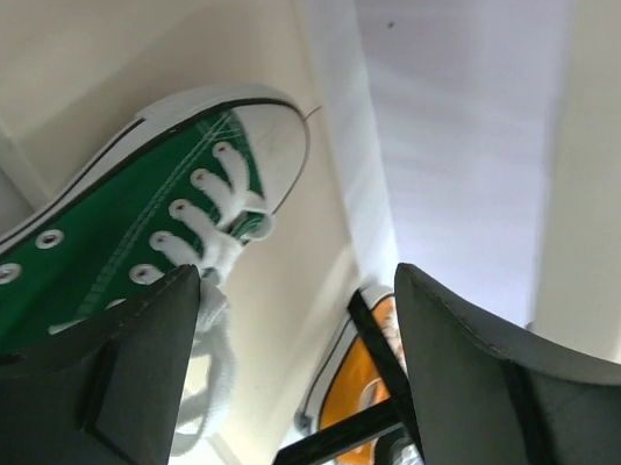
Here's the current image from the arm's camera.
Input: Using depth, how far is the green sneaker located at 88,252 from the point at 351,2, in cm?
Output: I get 41.1 centimetres.
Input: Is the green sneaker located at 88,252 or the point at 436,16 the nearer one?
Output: I'd say the green sneaker located at 88,252.
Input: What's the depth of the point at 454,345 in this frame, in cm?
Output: That's 9.5 centimetres.
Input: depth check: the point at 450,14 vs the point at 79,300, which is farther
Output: The more distant is the point at 450,14.
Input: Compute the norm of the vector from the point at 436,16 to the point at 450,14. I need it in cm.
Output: I get 1.4 centimetres.
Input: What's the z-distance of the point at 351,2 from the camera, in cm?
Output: Depth: 46.7 centimetres.
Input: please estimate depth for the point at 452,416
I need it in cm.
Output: I'd say 9.7 centimetres.
